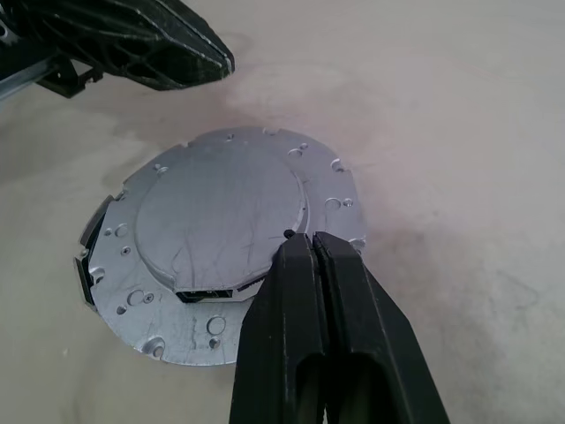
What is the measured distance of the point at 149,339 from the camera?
0.10 meters

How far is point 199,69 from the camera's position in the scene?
0.385 ft

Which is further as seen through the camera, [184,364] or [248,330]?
[184,364]

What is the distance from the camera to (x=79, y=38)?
0.375 ft

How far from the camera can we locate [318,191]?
0.12 m

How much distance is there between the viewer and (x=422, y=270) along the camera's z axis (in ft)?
0.46

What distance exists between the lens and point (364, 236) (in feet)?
0.36

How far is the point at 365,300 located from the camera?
6.5cm

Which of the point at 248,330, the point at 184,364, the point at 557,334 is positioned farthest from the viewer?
the point at 557,334

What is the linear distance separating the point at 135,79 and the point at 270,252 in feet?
0.27

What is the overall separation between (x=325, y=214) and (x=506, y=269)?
82mm

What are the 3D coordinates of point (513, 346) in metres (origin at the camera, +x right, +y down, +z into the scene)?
(0.083, 0.047, 0.121)

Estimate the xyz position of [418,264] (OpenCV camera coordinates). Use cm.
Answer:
(5.7, 2.1, 14.1)

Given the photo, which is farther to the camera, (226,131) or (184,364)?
(226,131)

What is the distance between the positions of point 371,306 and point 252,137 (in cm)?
9.1

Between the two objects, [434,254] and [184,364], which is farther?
[434,254]

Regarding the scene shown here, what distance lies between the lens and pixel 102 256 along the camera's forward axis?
0.11 meters

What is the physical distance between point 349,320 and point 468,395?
83mm

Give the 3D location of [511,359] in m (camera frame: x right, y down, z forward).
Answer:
(0.081, 0.051, 0.119)

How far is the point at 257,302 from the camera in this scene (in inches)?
2.77

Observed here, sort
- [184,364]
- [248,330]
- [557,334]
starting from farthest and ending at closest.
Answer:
[557,334] > [184,364] > [248,330]
